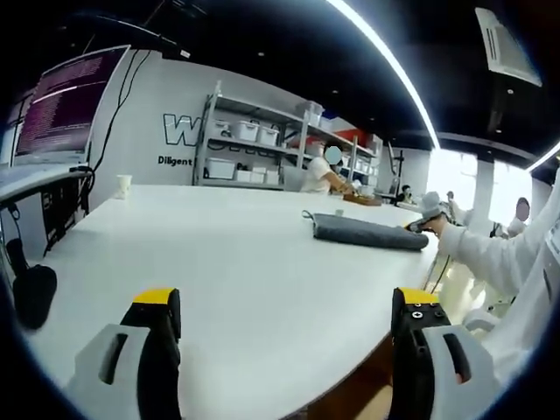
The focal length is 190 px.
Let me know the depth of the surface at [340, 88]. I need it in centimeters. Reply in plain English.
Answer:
Relative to the camera, the surface at [340, 88] sits at a depth of 326.5cm.
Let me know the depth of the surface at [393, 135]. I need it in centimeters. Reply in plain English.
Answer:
Relative to the camera, the surface at [393, 135] sits at a depth of 487.5cm.
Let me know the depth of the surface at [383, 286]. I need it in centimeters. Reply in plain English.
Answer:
Relative to the camera, the surface at [383, 286] sits at a depth of 24.2cm.
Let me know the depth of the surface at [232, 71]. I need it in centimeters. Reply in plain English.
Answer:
Relative to the camera, the surface at [232, 71] sits at a depth of 242.3cm.
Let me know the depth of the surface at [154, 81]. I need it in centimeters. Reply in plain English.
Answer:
Relative to the camera, the surface at [154, 81] sits at a depth of 172.1cm.
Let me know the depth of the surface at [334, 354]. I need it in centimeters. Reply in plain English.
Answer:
Relative to the camera, the surface at [334, 354] sits at a depth of 12.1cm.
